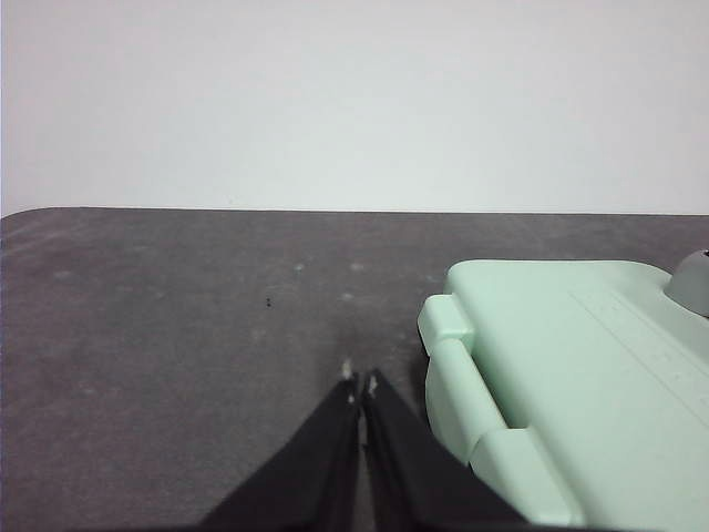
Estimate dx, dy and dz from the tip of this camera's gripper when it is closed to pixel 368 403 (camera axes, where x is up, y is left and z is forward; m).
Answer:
(-0.002, 0.000, -0.009)

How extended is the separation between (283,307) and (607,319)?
0.278 metres

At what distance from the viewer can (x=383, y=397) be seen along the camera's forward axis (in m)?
0.112

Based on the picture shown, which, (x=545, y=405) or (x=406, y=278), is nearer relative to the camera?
(x=545, y=405)

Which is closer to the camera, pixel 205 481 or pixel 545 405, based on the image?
pixel 545 405

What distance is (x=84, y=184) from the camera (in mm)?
678

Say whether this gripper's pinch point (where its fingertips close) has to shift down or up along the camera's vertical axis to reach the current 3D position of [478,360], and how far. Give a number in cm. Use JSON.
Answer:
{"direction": "down", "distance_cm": 2.4}

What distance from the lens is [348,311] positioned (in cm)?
46.5

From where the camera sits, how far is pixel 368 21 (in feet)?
2.092

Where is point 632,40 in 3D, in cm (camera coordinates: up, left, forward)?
(30.5, -36.3, 68.2)

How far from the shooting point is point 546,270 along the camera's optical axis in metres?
0.355

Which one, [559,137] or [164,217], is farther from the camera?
[559,137]

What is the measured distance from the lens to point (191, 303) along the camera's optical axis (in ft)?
1.532

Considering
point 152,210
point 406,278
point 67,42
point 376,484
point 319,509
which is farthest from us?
point 152,210

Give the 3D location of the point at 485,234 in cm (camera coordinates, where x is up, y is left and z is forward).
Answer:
(4.2, -16.3, 66.7)

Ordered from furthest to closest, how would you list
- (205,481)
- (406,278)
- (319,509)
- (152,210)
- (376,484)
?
(152,210) > (406,278) > (205,481) > (376,484) > (319,509)

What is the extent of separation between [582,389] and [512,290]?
3.95 inches

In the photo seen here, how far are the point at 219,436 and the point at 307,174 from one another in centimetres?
46.0

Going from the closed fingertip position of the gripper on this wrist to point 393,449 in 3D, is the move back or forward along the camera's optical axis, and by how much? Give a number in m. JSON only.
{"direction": "back", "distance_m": 0.030}

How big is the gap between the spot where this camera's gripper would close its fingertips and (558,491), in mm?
112

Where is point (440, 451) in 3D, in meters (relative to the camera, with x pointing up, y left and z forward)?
(-0.034, -0.014, 0.093)

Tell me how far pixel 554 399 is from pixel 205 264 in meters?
0.414

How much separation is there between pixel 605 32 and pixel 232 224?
559mm

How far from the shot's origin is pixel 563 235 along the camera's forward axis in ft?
2.196

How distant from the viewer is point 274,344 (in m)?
0.411

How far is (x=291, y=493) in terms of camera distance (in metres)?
0.081

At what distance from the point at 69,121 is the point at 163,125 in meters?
0.115
